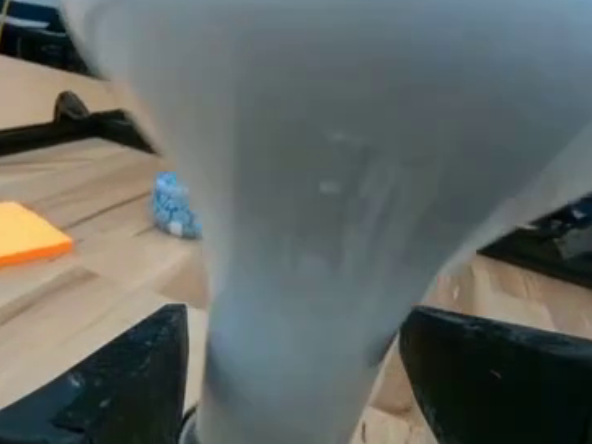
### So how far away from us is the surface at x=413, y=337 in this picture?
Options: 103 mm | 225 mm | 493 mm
103 mm

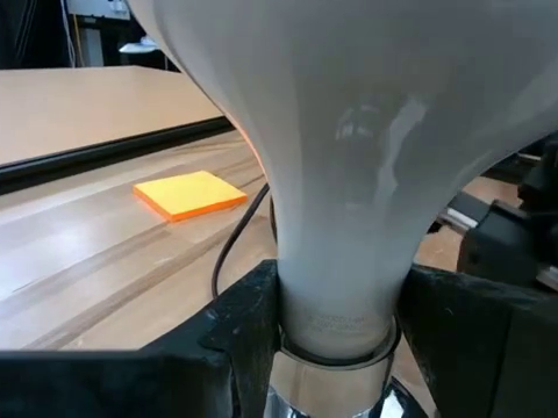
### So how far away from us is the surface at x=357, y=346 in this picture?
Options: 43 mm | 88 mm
88 mm

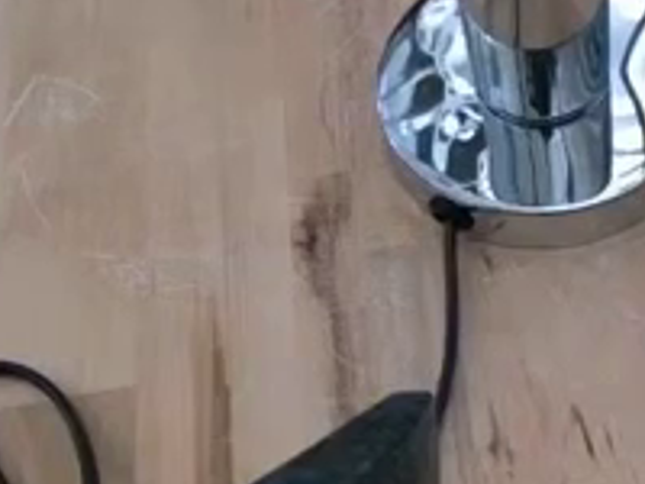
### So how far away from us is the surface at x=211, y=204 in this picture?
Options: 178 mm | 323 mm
323 mm

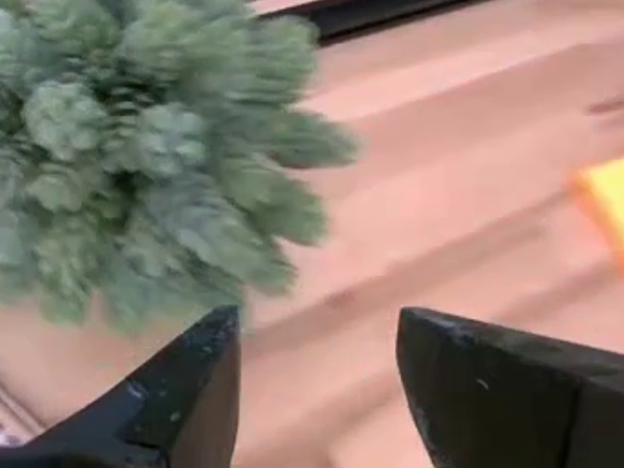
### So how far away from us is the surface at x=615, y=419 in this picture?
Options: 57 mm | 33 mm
57 mm

